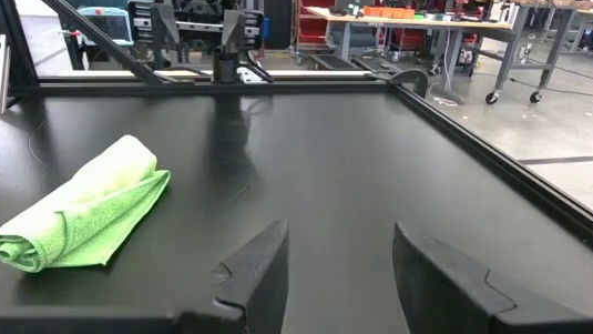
viewer distance to the spot at (563, 158):
2.4 metres
the spot at (42, 61) observed depth:
3.0 metres
the spot at (498, 175)/the spot at (248, 209) closer to camera:
the spot at (248, 209)
viewer distance to the spot at (279, 47):
3.9 metres
